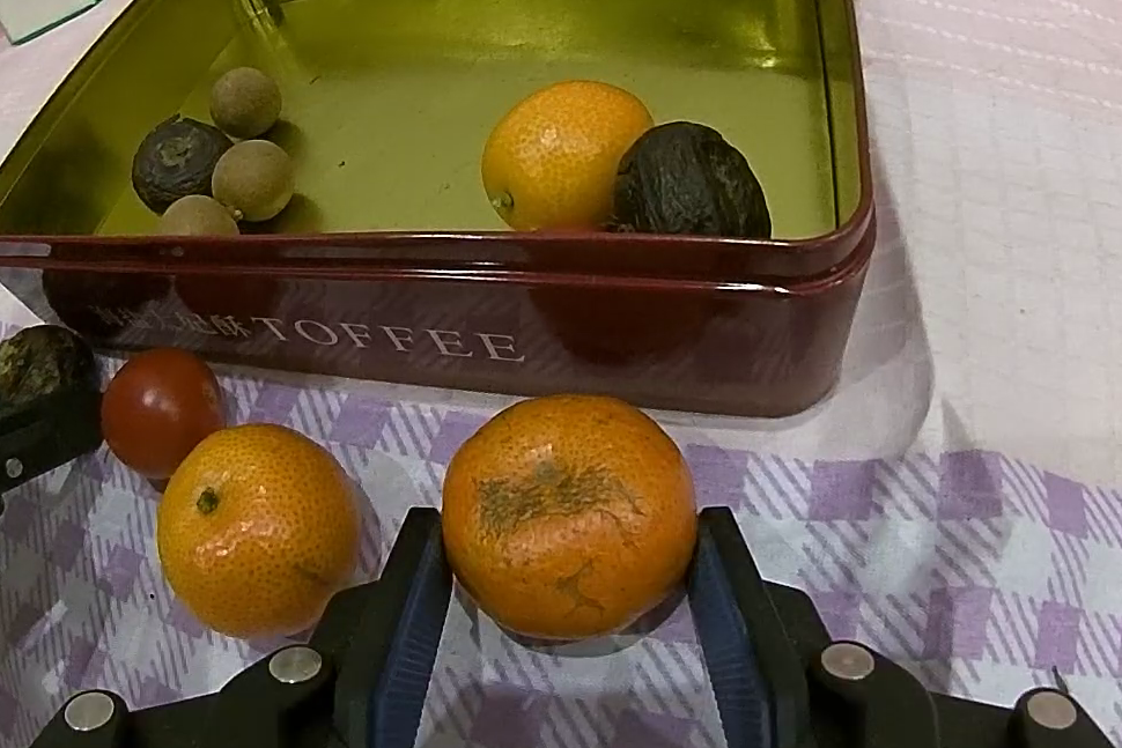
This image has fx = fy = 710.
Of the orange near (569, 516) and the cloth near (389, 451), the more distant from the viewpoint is the cloth.
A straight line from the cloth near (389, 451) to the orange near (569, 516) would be 0.061 m long.
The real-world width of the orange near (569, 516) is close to 0.040 m.
